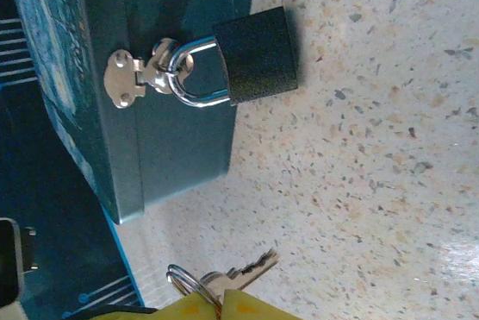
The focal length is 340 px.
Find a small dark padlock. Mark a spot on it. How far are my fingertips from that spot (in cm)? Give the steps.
Where the fingertips would meet: at (219, 310), depth ≈ 9.3 cm
Small dark padlock: at (252, 43), depth ≈ 12.7 cm
Forward = object depth − fingertip depth = 12.7 − 9.3 = 3.4 cm
Right of the fingertips ≈ 1.3 cm
Down from the fingertips ≈ -8.8 cm
Total distance = √(forward² + right² + down²) = √(3.4² + 1.3² + (-8.8)²) = 9.5 cm
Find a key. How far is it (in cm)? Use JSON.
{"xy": [237, 278], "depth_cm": 10.0}
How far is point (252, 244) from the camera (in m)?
0.218
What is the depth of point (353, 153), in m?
0.130
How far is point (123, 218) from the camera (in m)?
0.176
